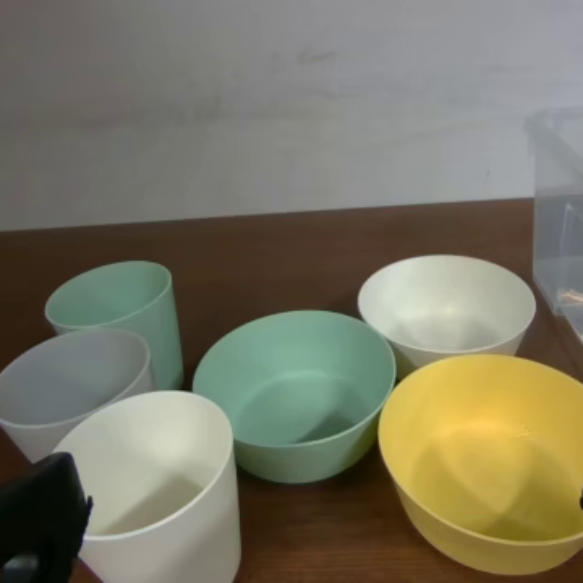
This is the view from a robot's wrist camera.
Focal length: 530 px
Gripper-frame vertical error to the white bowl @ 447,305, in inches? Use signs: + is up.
-4.7
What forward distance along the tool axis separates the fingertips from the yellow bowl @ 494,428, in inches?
7.0
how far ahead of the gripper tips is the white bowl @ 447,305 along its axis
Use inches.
11.8
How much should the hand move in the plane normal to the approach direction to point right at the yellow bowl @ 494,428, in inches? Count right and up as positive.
(3.7, -5.5)
